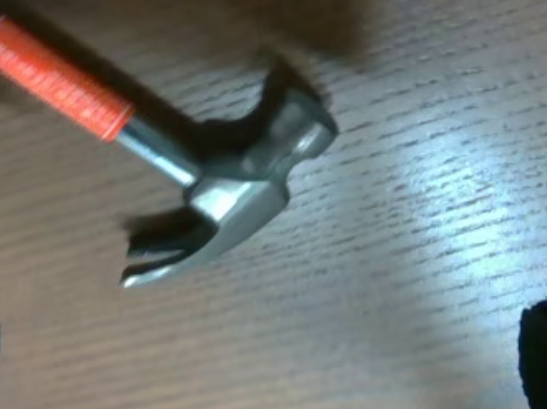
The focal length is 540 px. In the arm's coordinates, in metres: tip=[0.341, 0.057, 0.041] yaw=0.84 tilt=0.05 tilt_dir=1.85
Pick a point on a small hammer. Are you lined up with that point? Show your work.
Small hammer: at (235, 195)
Where the gripper would land: (253, 213)
Offset right in the picture ≈ -0.004 m
Offset up in the picture ≈ 0.004 m
Picture right, in the arm's axes = (cos(yaw), sin(yaw)) = (cos(0.84), sin(0.84)) = (0.667, 0.745)
Picture up, in the arm's axes = (-sin(yaw), cos(yaw)) = (-0.745, 0.667)
Move = offset right × picture right + offset up × picture up = -0.004 × (0.667, 0.745) + 0.004 × (-0.745, 0.667) = (-0.006, 0.000) m
New position = tip + move = (0.341, 0.057) + (-0.006, 0.000) = (0.335, 0.057) m
Distance to move = √((-0.006)² + 0.000²) = 0.006 m
Lined up (within 0.02 m)? 0.006 < 0.02, so yes
